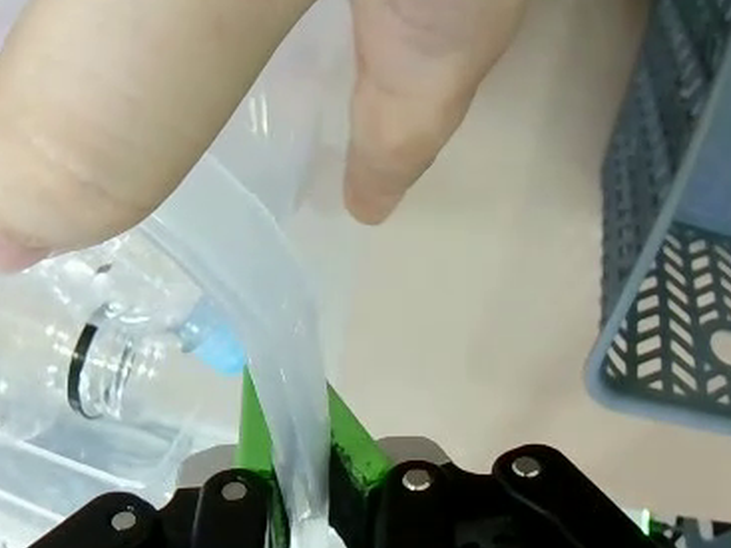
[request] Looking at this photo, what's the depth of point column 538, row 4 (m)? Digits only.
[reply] 0.294
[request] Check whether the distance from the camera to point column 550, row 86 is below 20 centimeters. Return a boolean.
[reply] False
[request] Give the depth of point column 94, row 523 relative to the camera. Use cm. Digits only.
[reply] 10.0
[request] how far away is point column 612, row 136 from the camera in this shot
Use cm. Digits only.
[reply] 32.4
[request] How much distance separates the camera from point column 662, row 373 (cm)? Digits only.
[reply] 28.5
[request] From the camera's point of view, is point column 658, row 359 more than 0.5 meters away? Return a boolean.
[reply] False
